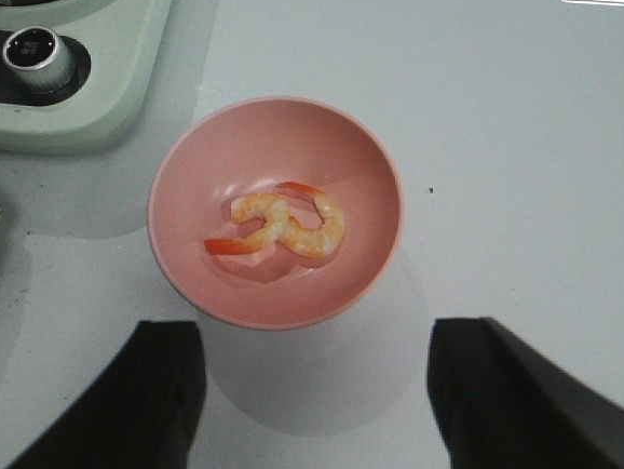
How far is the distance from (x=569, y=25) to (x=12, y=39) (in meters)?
0.382

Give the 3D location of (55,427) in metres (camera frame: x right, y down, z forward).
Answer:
(-0.038, 0.029, 0.081)

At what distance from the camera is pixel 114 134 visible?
0.323 metres

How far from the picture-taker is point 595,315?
0.322 m

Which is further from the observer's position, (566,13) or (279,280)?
(566,13)

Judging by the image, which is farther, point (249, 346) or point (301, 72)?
point (301, 72)

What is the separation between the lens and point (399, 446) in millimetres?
294

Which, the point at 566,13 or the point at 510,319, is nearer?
the point at 510,319

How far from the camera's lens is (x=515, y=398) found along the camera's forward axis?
3.56 inches

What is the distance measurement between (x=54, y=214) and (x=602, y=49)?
40.4 centimetres

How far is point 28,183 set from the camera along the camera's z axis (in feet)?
1.147

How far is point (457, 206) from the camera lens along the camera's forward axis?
0.346 m

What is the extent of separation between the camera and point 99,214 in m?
0.342

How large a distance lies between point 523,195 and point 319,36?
0.187 metres

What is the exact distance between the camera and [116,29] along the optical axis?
1.058ft

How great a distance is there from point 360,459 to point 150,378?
8.95 inches

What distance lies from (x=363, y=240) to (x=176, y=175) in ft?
0.371

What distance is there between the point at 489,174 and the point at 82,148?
10.22 inches

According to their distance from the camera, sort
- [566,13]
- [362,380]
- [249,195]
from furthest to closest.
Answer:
[566,13]
[249,195]
[362,380]

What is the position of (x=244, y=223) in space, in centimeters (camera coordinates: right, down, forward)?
(-4.2, -0.7, 32.8)

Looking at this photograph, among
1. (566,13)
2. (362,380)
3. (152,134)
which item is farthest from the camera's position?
(566,13)

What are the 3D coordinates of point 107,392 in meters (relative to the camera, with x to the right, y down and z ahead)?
(-0.034, 0.026, 0.089)

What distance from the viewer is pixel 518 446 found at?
8.1 cm
